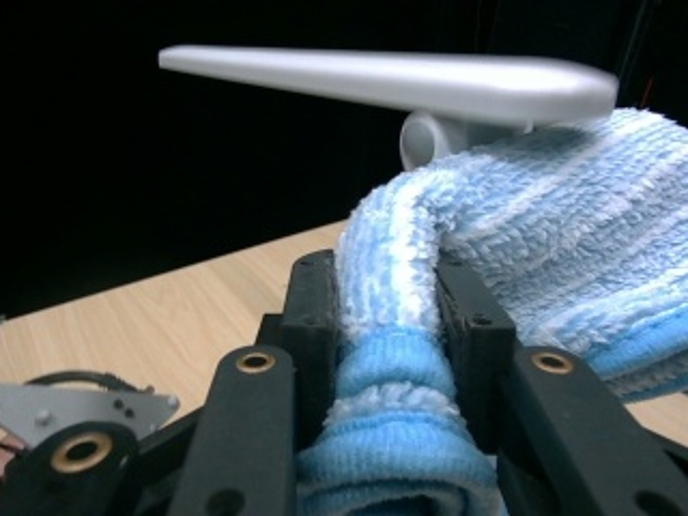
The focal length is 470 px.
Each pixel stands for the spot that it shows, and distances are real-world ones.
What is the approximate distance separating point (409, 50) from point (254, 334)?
133.0 cm

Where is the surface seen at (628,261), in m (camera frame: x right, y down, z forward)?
(0.067, 0.001, 0.111)

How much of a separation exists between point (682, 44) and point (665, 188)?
202.4 centimetres

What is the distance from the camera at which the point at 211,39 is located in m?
1.158

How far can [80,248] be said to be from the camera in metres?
1.170

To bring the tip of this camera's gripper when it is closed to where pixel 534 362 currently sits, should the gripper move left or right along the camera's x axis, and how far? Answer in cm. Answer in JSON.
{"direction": "right", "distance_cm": 2.1}

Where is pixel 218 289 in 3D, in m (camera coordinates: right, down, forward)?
(-0.155, 0.038, 0.572)

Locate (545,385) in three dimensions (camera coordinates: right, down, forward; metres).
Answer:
(0.028, 0.018, 0.065)

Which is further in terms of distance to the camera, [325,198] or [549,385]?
[325,198]

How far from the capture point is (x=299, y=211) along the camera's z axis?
1.517 metres

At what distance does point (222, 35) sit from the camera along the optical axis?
3.829 ft

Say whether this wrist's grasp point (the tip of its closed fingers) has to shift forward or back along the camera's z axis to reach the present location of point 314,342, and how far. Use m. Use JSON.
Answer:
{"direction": "back", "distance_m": 0.040}

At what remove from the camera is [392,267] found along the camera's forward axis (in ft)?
0.296

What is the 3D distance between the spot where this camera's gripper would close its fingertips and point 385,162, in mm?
1559

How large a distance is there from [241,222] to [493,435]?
1.379 meters

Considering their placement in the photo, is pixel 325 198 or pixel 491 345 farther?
pixel 325 198

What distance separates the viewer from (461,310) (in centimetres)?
7.8

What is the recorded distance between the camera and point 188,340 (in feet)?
1.596

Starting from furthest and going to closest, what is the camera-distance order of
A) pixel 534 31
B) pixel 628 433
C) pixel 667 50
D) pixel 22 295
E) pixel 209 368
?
1. pixel 667 50
2. pixel 534 31
3. pixel 22 295
4. pixel 209 368
5. pixel 628 433

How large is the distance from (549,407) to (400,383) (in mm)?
22

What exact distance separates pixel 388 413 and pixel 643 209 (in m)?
0.082

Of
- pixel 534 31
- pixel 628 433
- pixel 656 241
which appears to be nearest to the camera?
pixel 628 433

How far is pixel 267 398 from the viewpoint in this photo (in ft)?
0.197

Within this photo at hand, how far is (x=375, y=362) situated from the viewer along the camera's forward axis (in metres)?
0.076

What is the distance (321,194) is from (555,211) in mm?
1449

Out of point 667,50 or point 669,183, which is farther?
point 667,50

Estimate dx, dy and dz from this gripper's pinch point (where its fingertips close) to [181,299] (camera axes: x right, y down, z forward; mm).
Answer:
(-198, 43, 435)
